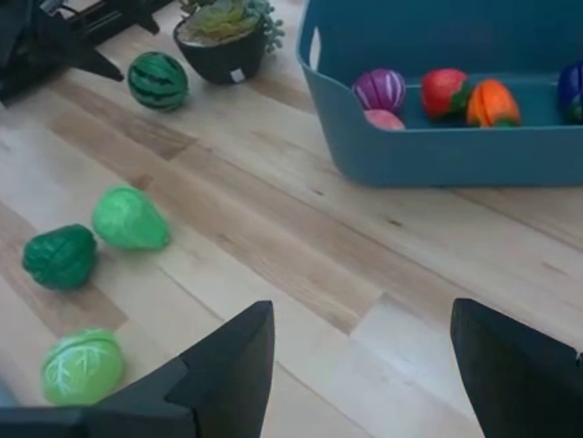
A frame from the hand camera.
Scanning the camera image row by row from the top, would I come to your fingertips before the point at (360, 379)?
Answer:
yes
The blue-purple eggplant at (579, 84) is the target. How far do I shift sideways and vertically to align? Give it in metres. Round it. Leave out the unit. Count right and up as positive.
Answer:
0.22, 0.05
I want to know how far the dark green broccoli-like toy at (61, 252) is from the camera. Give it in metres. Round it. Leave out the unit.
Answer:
0.33
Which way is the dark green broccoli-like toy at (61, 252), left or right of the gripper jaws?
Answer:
left
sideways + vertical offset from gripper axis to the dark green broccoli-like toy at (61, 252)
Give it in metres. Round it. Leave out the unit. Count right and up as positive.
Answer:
-0.21, -0.07
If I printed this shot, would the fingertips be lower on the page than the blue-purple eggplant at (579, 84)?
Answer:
yes
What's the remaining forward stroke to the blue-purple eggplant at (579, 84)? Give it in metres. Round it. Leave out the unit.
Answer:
0.32
